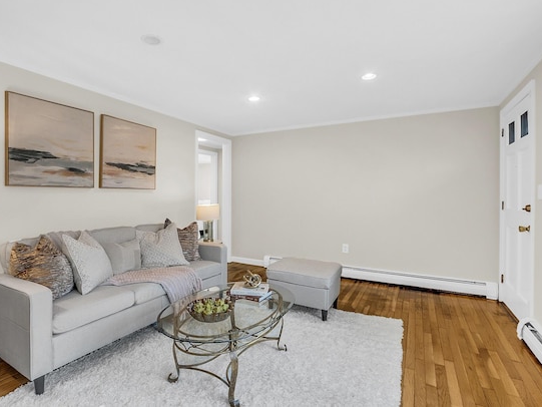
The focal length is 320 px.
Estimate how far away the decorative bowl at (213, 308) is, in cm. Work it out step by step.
Endpoints: (188, 309), (232, 309)
Real size ≈ 30.0 cm
Size in the image = 232 − 188 = 44 px
Distance from the camera = focal length × real size ÷ size in the image = 320 × 30.0 ÷ 44 = 218.2 cm
